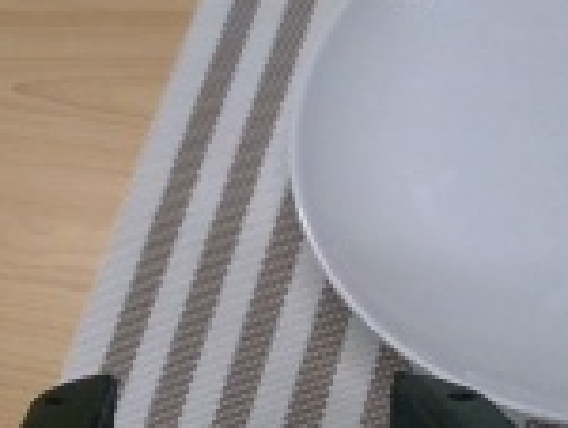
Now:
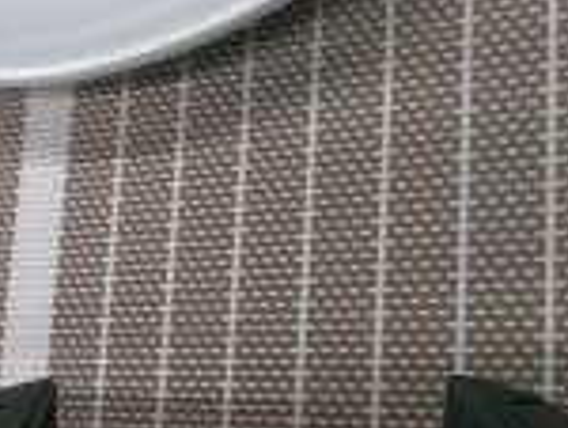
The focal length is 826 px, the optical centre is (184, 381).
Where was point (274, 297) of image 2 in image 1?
out of view
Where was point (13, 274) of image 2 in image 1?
out of view
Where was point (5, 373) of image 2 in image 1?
out of view
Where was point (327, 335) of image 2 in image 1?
out of view
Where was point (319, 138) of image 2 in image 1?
out of view
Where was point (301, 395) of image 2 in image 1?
out of view
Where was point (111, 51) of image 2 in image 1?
out of view
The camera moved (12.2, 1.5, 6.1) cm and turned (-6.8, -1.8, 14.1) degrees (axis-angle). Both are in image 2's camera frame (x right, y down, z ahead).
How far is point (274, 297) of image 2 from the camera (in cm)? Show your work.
In image 1: out of view, so can't triangulate
Estimated depth ≈ 14.2 cm
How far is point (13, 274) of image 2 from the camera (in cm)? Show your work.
In image 1: out of view, so can't triangulate
Estimated depth ≈ 16.6 cm
